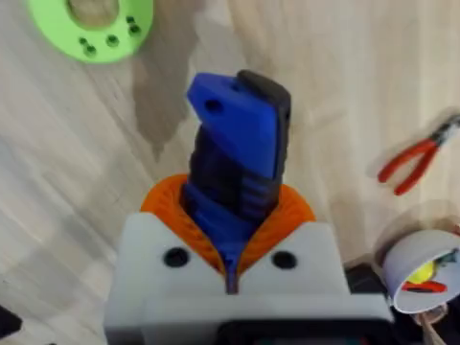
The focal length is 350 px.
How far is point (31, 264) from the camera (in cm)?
40.6
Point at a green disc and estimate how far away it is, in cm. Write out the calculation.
Location: (99, 46)
Edge pixels: (41, 31), (149, 31)
Size in pixels = 149 - 41 = 108 px
Real size ≈ 7.9 cm
Depth = focal length * real size / size in pixels = 350 * 7.9 / 108 = 25.6 cm
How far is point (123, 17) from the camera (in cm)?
27.0
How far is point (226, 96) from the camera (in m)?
0.151
